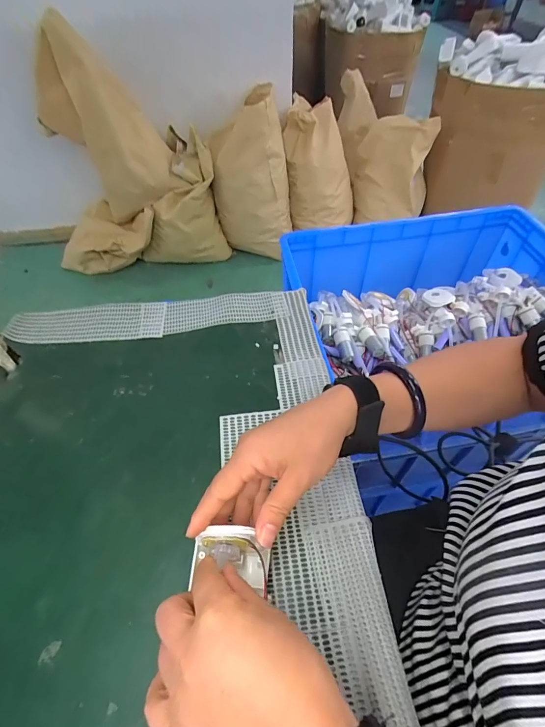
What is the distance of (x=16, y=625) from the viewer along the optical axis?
0.962 ft

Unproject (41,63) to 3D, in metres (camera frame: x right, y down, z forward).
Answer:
(-0.809, -1.051, 1.279)

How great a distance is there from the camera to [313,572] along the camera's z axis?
0.314 meters

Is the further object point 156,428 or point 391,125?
point 391,125

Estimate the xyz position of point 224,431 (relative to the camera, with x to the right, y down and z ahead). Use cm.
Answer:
(-5.3, 7.5, 40.0)

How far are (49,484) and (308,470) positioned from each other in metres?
0.266

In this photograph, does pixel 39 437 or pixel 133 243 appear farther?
pixel 133 243

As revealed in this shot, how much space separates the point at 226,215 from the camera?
1681 mm

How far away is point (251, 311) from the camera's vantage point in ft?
1.702

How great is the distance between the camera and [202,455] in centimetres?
38.3

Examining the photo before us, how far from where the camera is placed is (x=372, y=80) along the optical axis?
2044 mm

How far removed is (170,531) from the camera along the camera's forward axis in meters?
0.342

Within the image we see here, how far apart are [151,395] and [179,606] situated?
24.8cm

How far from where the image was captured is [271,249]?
177.1 centimetres

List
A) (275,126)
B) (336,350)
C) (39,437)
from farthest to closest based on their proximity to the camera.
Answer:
(275,126) → (336,350) → (39,437)

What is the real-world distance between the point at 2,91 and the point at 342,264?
1.901 meters

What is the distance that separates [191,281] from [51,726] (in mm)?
1597

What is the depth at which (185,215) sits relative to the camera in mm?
1603

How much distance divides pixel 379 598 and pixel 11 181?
2.264 metres

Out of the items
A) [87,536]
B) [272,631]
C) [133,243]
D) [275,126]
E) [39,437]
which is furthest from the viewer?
[133,243]

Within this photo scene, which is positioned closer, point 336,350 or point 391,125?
point 336,350

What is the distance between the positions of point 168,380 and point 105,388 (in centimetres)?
7.5

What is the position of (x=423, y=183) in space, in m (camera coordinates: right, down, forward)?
(0.688, -0.818, 1.665)
